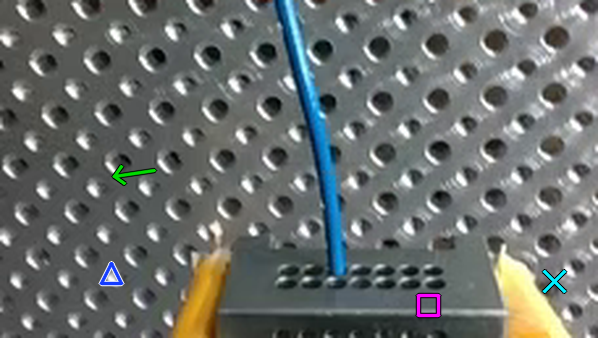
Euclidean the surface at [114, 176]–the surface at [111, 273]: 44 mm
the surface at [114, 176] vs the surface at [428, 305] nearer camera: the surface at [428, 305]
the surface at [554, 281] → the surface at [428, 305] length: 205 mm
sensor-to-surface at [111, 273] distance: 324 mm
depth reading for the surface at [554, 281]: 299 mm
